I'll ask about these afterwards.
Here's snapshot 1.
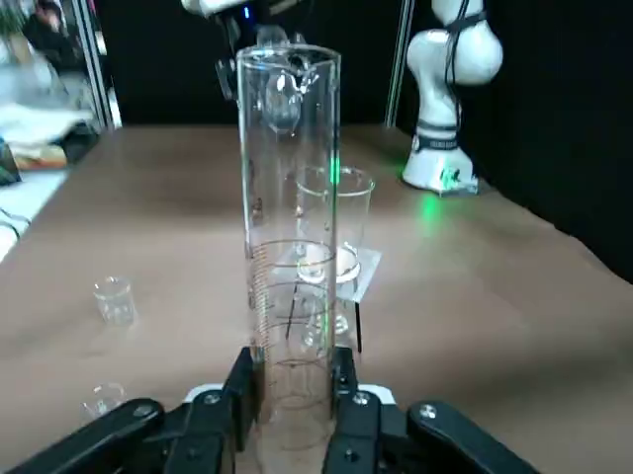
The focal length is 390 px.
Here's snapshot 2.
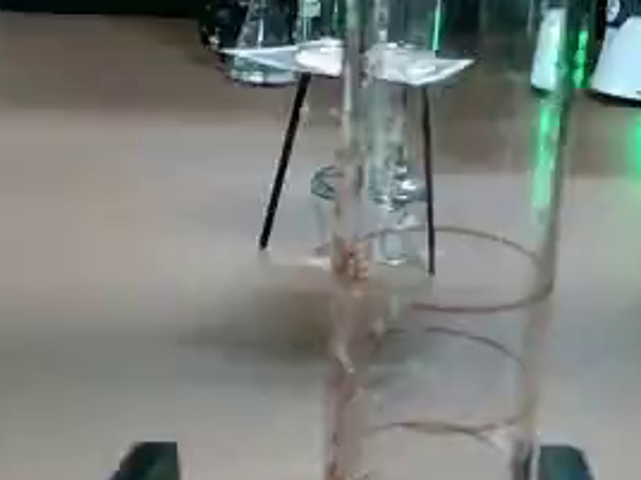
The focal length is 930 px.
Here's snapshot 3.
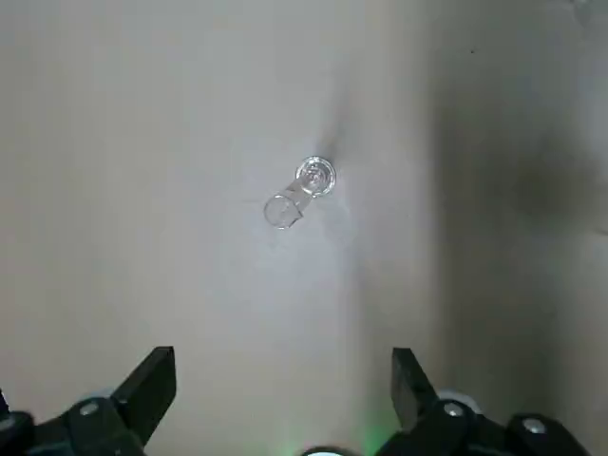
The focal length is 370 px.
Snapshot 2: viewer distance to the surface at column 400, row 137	0.116 metres
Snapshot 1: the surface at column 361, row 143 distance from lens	1.446 metres
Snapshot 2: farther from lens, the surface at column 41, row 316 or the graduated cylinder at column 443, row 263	the surface at column 41, row 316
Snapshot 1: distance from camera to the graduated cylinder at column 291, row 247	0.119 metres
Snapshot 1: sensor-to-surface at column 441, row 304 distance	0.663 metres
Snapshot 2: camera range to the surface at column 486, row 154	0.115 metres
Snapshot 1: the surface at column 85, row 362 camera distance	0.512 metres
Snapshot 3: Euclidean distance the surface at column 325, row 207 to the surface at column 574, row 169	0.345 metres
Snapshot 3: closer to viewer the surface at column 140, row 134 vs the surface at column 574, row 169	the surface at column 574, row 169
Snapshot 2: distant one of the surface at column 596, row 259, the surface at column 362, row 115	the surface at column 596, row 259
